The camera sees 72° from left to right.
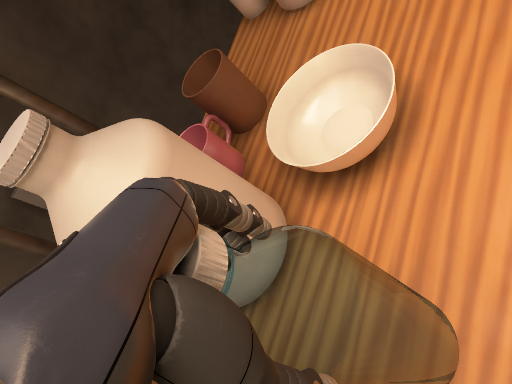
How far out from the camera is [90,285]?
0.08m

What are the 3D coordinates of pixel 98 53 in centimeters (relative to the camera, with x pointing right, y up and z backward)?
(-62.3, 54.8, -139.5)

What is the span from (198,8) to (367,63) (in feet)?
4.97

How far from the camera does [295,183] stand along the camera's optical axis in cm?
54.6

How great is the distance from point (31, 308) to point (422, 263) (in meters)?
0.39

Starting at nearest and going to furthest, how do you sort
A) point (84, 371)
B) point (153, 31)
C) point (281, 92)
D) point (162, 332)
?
point (84, 371)
point (162, 332)
point (281, 92)
point (153, 31)

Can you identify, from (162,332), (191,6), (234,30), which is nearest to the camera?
(162,332)

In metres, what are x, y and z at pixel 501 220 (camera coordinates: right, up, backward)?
(0.245, -0.028, -0.352)

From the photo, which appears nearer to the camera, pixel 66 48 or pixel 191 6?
pixel 66 48

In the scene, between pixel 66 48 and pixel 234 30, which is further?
pixel 234 30

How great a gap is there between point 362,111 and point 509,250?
260 millimetres

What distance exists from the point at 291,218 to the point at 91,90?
1187mm

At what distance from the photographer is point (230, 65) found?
23.62 inches

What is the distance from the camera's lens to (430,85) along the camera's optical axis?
46.6 cm

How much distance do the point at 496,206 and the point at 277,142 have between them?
28.2 centimetres

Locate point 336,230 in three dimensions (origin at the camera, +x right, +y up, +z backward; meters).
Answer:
(0.106, -0.051, -0.466)

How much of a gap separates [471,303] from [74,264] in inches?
14.52

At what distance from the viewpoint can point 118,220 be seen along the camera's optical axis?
0.348ft

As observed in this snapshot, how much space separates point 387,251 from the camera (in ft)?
1.35

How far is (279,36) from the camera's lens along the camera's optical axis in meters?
0.74

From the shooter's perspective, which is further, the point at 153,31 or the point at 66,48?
the point at 153,31

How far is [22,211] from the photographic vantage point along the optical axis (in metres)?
1.22

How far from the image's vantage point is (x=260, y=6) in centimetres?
81.9
